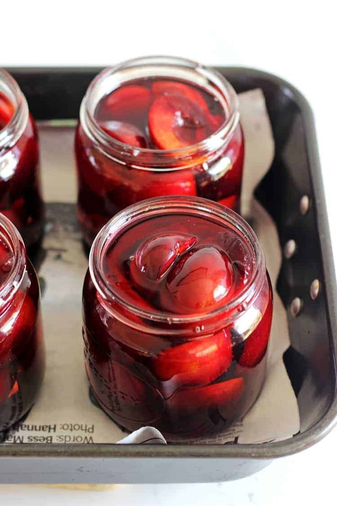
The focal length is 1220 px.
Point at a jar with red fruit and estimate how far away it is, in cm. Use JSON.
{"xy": [176, 317], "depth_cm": 56.1}
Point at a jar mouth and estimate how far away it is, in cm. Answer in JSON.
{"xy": [176, 208], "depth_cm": 61.7}
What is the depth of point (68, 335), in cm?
66.2
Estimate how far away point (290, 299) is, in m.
0.67
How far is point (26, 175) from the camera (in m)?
0.66
